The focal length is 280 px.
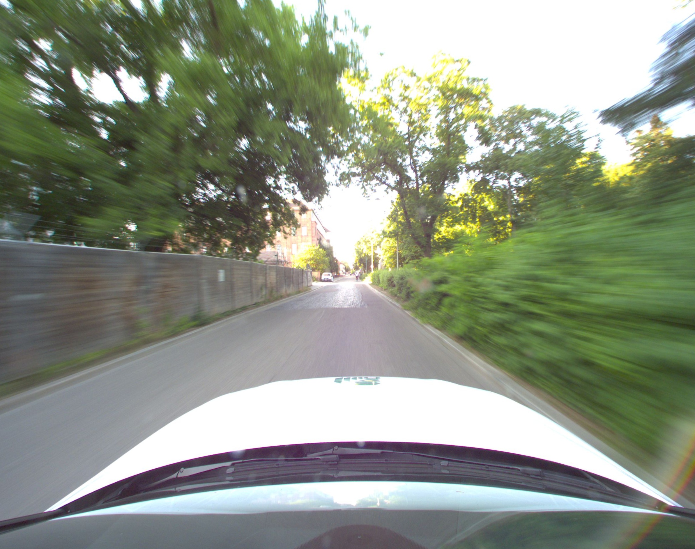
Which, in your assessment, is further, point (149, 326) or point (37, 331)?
point (149, 326)

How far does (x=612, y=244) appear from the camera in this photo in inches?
122

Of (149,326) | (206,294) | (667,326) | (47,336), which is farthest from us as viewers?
(206,294)

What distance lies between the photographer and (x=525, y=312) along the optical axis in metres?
3.43

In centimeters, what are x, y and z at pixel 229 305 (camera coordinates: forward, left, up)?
(1130, 463, -120)

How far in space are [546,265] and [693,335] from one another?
5.96ft

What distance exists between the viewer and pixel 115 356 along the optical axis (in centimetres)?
580

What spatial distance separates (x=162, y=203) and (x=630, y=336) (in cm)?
964

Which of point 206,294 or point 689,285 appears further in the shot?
point 206,294

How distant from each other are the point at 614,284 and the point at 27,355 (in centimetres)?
764

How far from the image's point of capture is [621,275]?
255 cm

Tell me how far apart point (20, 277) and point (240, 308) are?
26.5ft

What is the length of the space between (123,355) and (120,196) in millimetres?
3387

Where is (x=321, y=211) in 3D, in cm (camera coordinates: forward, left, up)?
(1331, 120, 295)

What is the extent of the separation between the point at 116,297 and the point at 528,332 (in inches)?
302

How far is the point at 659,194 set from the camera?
12.5 feet

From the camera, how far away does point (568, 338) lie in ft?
10.0

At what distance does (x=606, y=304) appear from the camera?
2.23 metres

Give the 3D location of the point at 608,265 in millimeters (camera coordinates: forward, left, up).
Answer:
(2794, -2635, 91)

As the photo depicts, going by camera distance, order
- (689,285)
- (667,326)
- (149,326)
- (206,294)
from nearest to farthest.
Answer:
(689,285) → (667,326) → (149,326) → (206,294)

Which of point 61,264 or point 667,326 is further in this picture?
point 61,264

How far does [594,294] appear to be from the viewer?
8.05 ft

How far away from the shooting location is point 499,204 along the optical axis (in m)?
28.9
